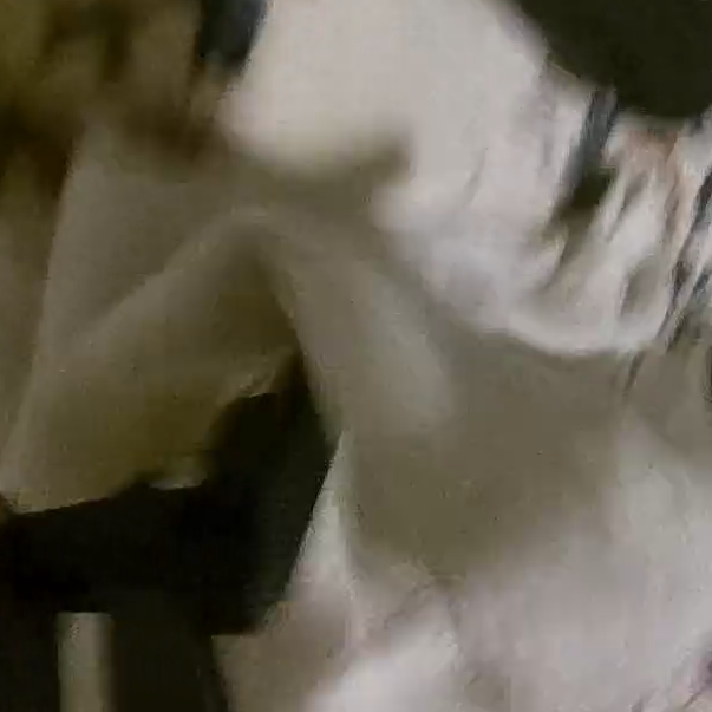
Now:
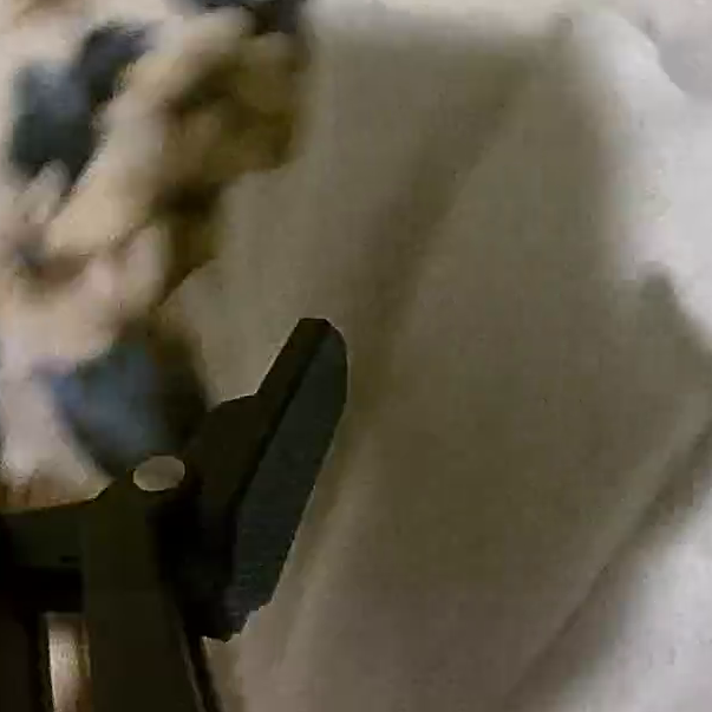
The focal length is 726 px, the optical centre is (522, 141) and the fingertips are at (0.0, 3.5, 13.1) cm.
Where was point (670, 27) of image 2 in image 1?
[491, 191]
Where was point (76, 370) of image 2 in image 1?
out of view
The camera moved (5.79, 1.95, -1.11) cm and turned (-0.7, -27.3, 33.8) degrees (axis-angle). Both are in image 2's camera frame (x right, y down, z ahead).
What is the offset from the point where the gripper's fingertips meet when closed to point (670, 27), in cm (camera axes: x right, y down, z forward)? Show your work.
Same point in image 1: (491, 191)
Lens distortion: small
Without the rotation = (491, 191) rotated by (0.7, 27.3, -33.8) degrees = (872, 89)
Disparity in x = 872 - 670 = 202 px
Pixels from centre = 872 - 522 = 350 px
Depth = (focal length * move right - pixels from centre * move ahead) / disparity = (726 * 5.79 - 350 * (-1.11)) / 202 = (4203.54 - (-388.5)) / 202 = 4592.04 / 202 = 22.7 cm
Right of the camera ≈ 4.7 cm
Down from the camera ≈ -3.7 cm
From the fingertips = (right, down, depth) - fingertips = (4.7, -3.7, 22.7) - (0.0, 3.5, 13.1) = (4.7, -7.2, 9.6) cm
Between the fingers? no
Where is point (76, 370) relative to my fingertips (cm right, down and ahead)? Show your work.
Same point in image 1: out of view, so can't triangulate
Depth ≈ 14.2 cm
Right of the camera ≈ -10.6 cm
Down from the camera ≈ 5.4 cm
From the fingertips = (right, down, depth) - fingertips = (-10.6, 5.4, 14.2) - (0.0, 3.5, 13.1) = (-10.6, 1.9, 1.1) cm
Between the fingers? no
